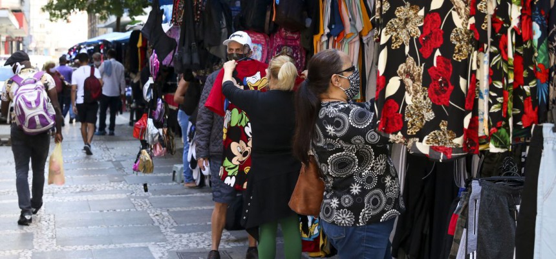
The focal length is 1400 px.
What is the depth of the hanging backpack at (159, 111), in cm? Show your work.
Edges: (162, 99), (156, 120)
True span ≈ 27.9 cm
Apparent span = sqrt((162 - 156)^2 + (120 - 99)^2) = 22 px
Depth = focal length * true span / apparent span = 1400 * 27.9 / 22 = 1775.5 cm
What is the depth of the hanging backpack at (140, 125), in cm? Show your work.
Edges: (144, 113), (139, 140)
True span ≈ 34.3 cm
Apparent span = sqrt((144 - 139)^2 + (140 - 113)^2) = 27 px
Depth = focal length * true span / apparent span = 1400 * 34.3 / 27 = 1778.5 cm
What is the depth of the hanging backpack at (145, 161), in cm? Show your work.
Edges: (145, 149), (145, 173)
True span ≈ 29.5 cm
Apparent span = 173 - 149 = 24 px
Depth = focal length * true span / apparent span = 1400 * 29.5 / 24 = 1720.8 cm
